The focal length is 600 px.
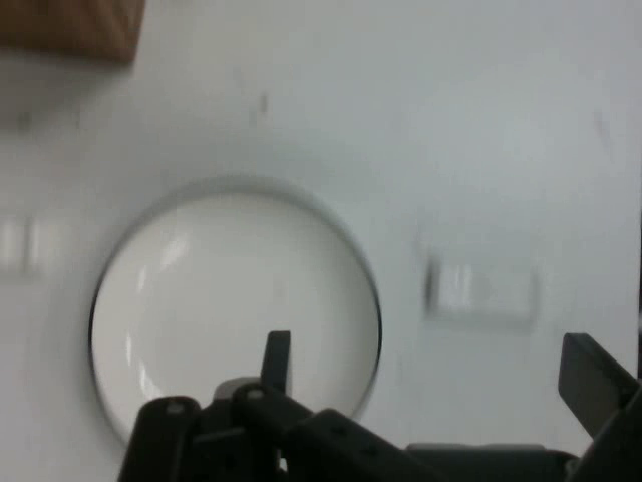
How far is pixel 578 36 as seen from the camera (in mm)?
466

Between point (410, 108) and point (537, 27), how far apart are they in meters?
0.119

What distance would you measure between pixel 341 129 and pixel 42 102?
0.201 metres

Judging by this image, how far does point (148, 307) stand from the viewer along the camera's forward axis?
1.290 feet

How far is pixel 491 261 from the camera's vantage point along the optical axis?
0.436 metres

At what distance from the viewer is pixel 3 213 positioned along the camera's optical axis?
1.244 feet

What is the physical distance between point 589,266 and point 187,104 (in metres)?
0.309

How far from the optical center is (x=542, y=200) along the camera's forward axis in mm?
447

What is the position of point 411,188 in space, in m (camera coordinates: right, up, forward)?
(0.065, 0.037, 0.435)

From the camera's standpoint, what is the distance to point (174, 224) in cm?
38.9

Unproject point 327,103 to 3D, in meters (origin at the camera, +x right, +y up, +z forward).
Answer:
(0.004, 0.097, 0.431)

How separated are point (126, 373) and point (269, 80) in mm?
217

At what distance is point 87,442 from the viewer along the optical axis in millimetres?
380

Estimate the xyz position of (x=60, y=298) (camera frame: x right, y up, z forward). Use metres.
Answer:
(-0.166, -0.037, 0.390)

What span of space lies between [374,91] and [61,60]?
0.214m

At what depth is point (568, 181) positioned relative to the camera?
45.1 cm

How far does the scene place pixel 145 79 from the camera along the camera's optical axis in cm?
41.5

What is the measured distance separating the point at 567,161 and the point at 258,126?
0.751 ft
